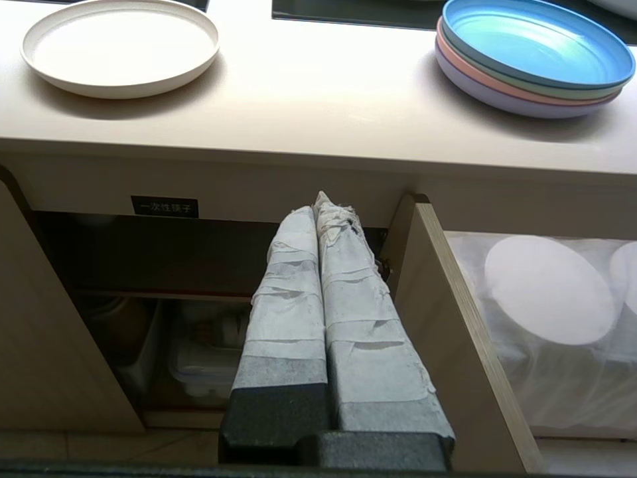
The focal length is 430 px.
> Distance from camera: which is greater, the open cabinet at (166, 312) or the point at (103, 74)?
The open cabinet at (166, 312).
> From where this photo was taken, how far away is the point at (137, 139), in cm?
~36.6 cm.
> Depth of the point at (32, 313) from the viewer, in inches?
~22.2 in.
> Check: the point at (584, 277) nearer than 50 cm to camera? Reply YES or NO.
NO.
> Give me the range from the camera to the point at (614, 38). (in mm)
~497 mm.
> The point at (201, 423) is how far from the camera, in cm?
~103.2 cm.
